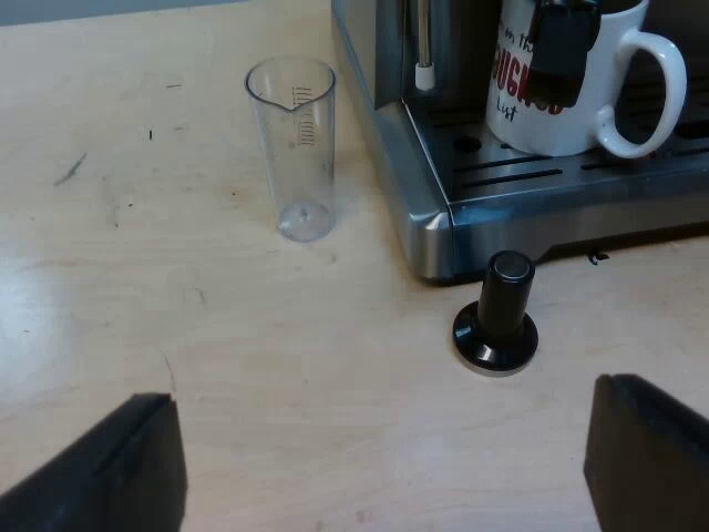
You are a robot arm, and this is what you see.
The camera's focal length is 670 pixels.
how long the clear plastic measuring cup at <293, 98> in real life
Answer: ~11.7 centimetres
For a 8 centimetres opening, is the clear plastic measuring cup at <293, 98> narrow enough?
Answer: yes
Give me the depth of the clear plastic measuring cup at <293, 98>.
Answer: ~40.7 centimetres
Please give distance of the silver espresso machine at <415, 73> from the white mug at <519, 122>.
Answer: ~7.3 centimetres
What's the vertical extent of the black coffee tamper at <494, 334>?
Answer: ~7.0 centimetres
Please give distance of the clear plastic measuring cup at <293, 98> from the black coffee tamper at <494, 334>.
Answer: ~18.5 centimetres
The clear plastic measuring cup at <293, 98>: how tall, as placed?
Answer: ~11.1 centimetres
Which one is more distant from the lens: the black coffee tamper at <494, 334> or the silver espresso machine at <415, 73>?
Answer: the silver espresso machine
